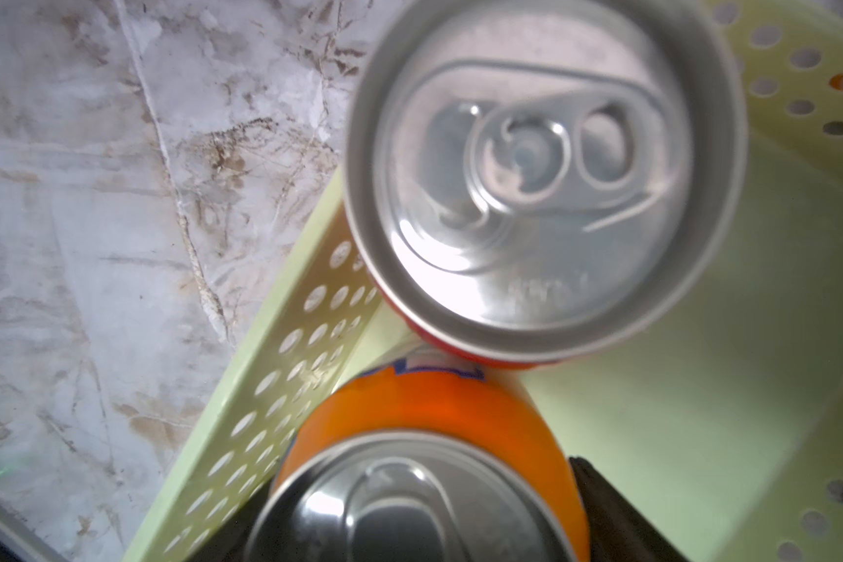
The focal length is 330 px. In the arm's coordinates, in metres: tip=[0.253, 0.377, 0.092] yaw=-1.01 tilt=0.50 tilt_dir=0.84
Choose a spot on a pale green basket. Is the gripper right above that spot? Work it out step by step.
Pale green basket: pixel (721, 416)
Spot straight below the gripper: (461, 398)
Error right in the picture ≈ 0.118 m
Error up in the picture ≈ -0.002 m
Picture right, in the arm's axes = (cos(yaw), sin(yaw)) = (cos(-1.01), sin(-1.01)) = (0.532, -0.847)
Picture up, in the arm's axes = (-sin(yaw), cos(yaw)) = (0.847, 0.532)
Move = error right × picture right + error up × picture up = 0.118 × (0.532, -0.847) + (-0.002) × (0.847, 0.532) = (0.061, -0.101) m
Target = tip + move = (0.253, 0.377) + (0.061, -0.101) = (0.314, 0.276) m
Length of the move = √(0.061² + (-0.101)²) = 0.118 m
Lined up (within 0.02 m)? 0.118 ≥ 0.02, so no
